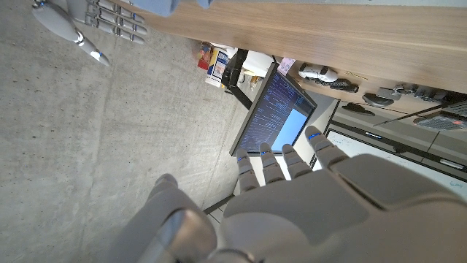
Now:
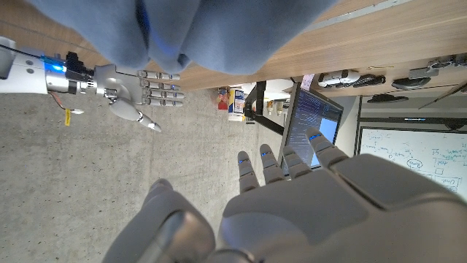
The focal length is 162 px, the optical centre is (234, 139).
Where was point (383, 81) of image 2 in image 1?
[355, 90]
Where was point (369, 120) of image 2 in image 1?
[337, 124]
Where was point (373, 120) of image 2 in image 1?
[340, 126]
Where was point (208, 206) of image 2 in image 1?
[167, 162]
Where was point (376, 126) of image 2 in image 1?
[342, 131]
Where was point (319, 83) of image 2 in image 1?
[299, 72]
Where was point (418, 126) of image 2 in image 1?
[373, 142]
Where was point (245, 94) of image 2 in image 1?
[228, 59]
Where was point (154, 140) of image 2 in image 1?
[113, 77]
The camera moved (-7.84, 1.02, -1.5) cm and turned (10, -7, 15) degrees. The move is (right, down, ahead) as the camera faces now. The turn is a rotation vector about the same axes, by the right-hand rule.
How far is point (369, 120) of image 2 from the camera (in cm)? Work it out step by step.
In image 1: (337, 124)
Lens distortion: small
With the camera's turn undone = (337, 124) rotated by (-10, 7, -15) degrees = (361, 121)
Parallax in x = 361 - 369 = -8 px, too small to triangulate
Depth ≈ 165.3 cm
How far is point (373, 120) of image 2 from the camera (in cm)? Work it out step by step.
In image 1: (340, 126)
Lens distortion: small
With the camera's turn undone = (340, 126) rotated by (-10, 7, -15) degrees = (365, 122)
Parallax in x = 365 - 373 = -8 px, too small to triangulate
Depth ≈ 163.4 cm
